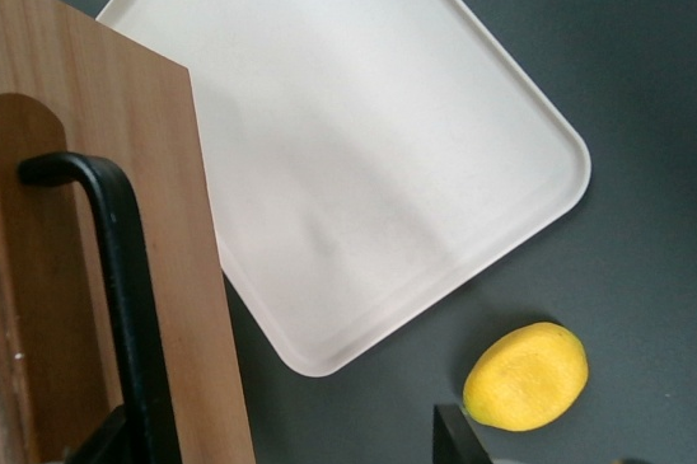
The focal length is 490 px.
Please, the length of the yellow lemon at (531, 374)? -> Roughly 7.9 cm
